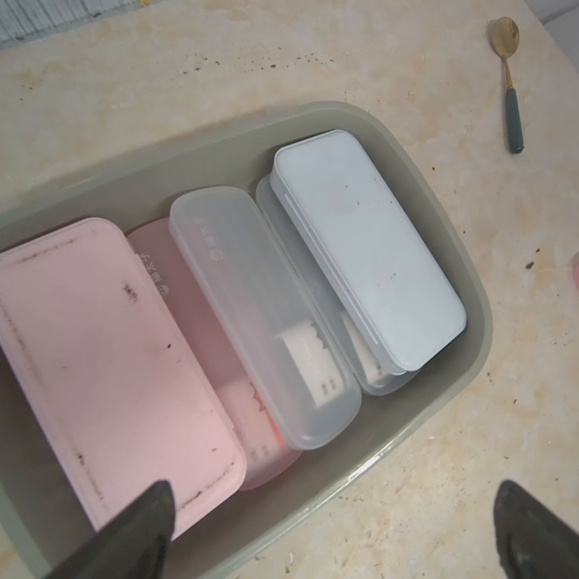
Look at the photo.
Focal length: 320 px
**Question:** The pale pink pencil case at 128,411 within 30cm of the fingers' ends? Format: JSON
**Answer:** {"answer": true}

